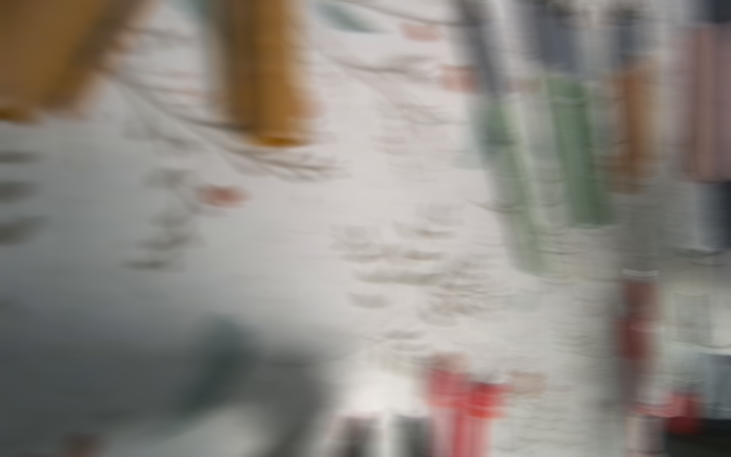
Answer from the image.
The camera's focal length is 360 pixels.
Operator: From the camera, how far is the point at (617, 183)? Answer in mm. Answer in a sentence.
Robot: The depth is 257 mm.
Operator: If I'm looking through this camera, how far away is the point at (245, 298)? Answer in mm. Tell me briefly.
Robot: 88 mm from the camera.
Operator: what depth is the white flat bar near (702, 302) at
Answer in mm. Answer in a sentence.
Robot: I'd say 349 mm.
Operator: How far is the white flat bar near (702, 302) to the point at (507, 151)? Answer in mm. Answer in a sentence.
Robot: I'd say 363 mm.
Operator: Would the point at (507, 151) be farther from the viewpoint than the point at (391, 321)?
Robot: Yes
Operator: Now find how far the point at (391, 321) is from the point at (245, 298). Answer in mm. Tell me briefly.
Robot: Best guess: 49 mm.
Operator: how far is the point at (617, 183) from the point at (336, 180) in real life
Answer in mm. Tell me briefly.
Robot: ~249 mm
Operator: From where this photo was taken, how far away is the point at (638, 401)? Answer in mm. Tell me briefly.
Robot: Approximately 259 mm.
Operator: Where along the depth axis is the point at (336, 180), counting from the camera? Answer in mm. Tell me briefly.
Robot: Maybe 105 mm.
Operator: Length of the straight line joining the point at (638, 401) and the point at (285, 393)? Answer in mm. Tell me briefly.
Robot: Roughly 294 mm.
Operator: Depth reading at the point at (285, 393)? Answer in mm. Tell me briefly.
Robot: 94 mm from the camera.
